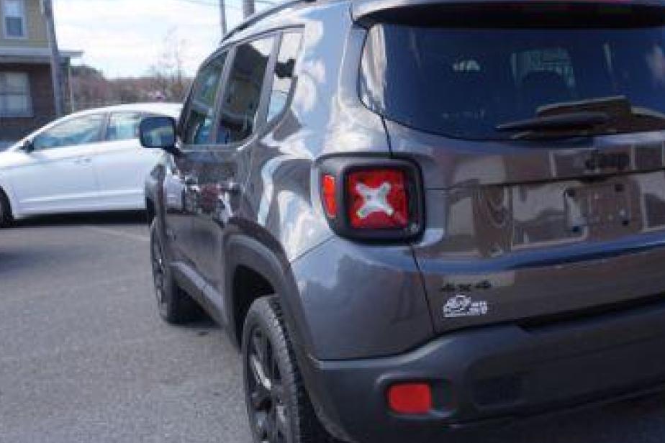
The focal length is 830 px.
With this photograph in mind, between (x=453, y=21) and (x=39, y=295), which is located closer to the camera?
(x=453, y=21)

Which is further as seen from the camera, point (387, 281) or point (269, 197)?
point (269, 197)

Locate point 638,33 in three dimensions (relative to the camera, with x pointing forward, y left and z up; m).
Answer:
(2.93, -1.11, 0.69)

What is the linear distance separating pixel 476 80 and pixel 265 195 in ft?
2.90

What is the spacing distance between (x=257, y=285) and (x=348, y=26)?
1165mm

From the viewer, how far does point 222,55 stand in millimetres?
4336

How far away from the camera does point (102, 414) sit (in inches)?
160

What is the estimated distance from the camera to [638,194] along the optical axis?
2705 mm

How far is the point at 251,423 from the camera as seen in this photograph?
334 centimetres

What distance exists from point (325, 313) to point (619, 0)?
59.4 inches

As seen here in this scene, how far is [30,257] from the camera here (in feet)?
28.0

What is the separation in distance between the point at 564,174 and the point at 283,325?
3.58ft

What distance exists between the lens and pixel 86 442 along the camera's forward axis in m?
3.75

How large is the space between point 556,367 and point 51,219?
398 inches

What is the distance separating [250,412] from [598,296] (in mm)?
1482

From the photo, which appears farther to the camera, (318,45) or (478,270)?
(318,45)

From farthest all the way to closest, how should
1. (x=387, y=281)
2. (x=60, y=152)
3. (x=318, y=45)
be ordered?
(x=60, y=152)
(x=318, y=45)
(x=387, y=281)

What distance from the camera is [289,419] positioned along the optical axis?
2882mm

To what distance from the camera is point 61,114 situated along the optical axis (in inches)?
1035

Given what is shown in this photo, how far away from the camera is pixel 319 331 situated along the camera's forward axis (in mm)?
2585

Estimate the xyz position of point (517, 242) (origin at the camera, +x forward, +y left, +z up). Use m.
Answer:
(2.52, -0.57, -0.07)

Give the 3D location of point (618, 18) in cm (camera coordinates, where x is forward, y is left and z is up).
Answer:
(290, -102, 73)

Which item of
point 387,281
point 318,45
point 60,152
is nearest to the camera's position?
point 387,281
